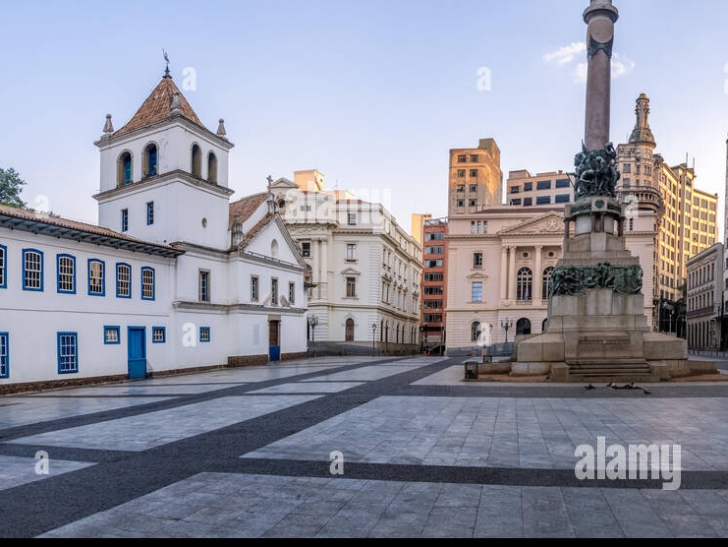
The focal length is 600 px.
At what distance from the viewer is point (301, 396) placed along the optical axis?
19509mm

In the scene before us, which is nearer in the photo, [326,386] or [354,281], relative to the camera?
[326,386]

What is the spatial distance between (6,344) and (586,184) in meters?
25.5

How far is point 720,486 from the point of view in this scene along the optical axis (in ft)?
27.1

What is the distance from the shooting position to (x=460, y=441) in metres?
11.5

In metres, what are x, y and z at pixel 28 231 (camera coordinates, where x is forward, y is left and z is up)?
(24.30, 14.02, 1.75)

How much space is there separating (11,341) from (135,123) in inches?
695

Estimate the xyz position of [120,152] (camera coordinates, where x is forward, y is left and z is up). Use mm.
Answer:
(36181, 15161, 7482)

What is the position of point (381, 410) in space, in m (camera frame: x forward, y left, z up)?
(16.09, -0.44, -3.64)

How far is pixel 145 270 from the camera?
31066mm

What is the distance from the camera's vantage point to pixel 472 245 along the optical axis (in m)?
76.0

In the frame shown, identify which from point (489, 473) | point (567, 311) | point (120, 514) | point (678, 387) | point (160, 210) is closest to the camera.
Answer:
point (120, 514)

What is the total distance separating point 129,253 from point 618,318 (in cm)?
2317

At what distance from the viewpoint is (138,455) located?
10366 mm

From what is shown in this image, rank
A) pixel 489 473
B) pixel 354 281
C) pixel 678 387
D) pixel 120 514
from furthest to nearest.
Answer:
pixel 354 281 > pixel 678 387 > pixel 489 473 > pixel 120 514

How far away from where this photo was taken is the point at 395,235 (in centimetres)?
7920

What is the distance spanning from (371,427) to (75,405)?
34.6ft

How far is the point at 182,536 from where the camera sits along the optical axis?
6.14 meters

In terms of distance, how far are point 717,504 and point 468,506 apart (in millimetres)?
2982

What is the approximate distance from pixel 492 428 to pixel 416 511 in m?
6.34

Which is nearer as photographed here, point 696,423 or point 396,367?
point 696,423

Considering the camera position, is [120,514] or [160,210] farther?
[160,210]

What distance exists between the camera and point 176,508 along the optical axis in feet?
23.5
